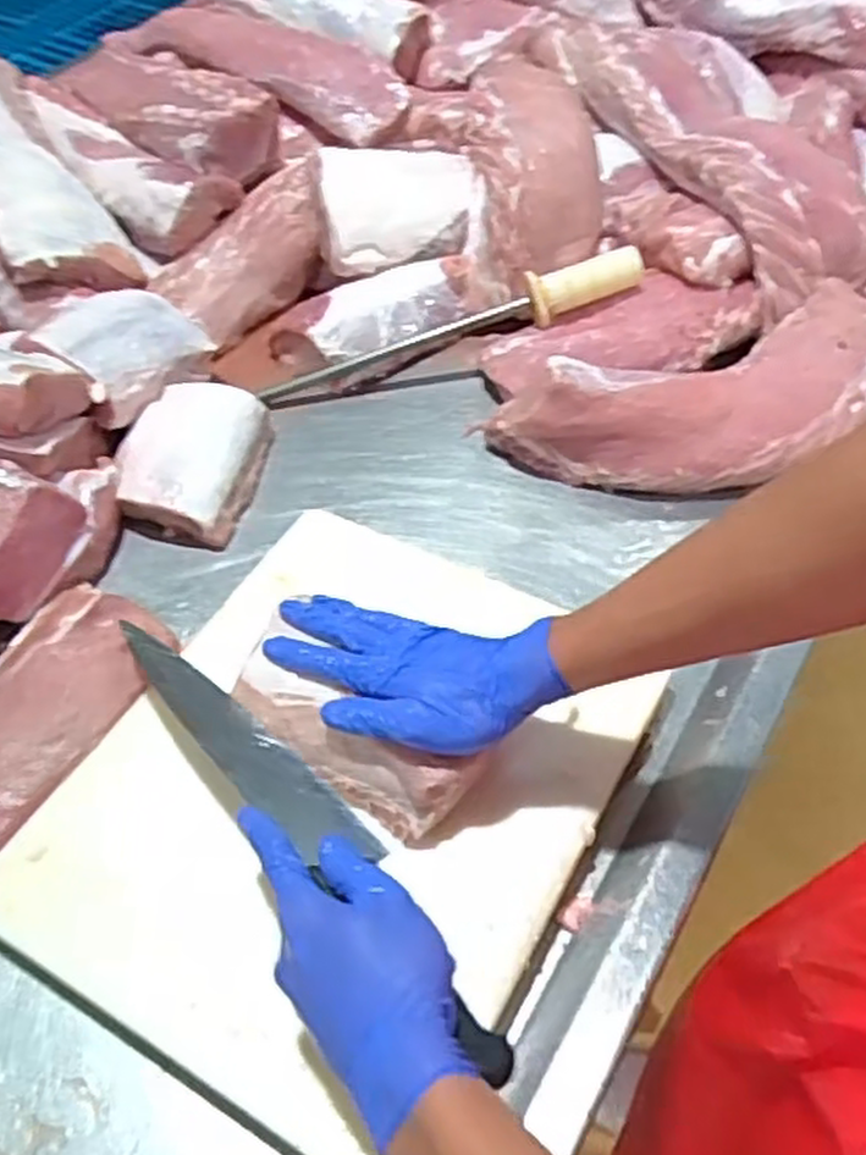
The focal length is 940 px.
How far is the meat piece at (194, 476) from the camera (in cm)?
79.8
